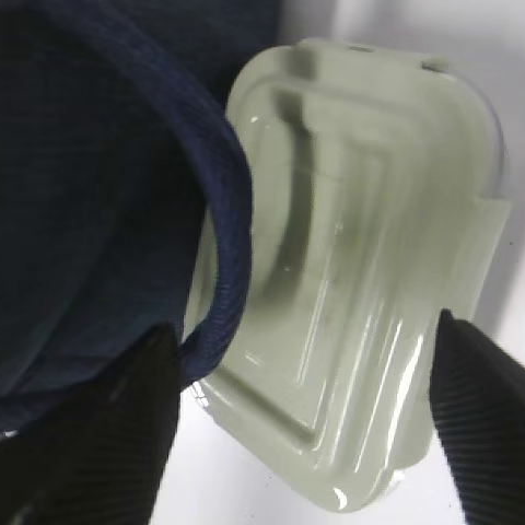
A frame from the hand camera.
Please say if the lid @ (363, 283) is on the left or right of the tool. Right.
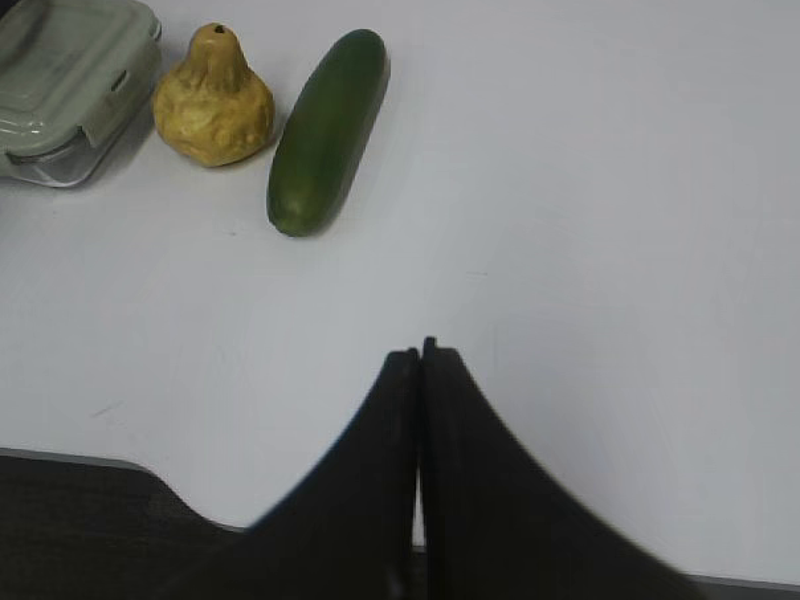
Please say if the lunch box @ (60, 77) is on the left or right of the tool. Left.
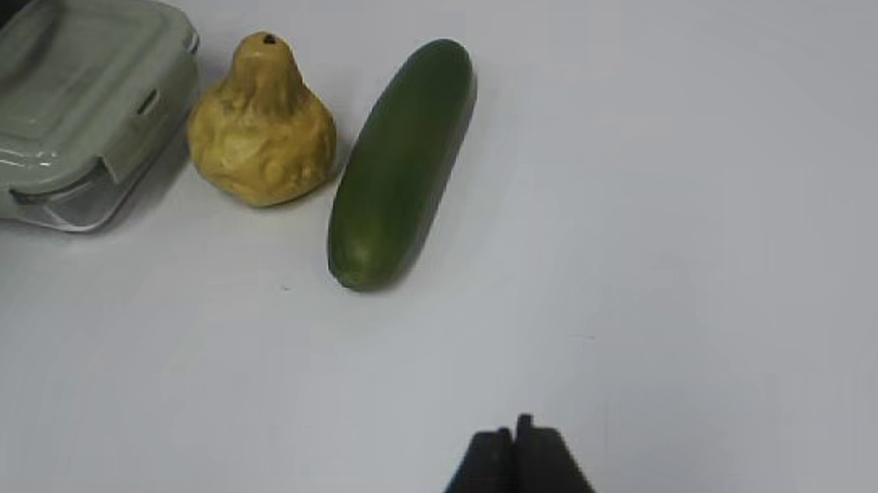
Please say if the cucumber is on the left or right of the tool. Left.
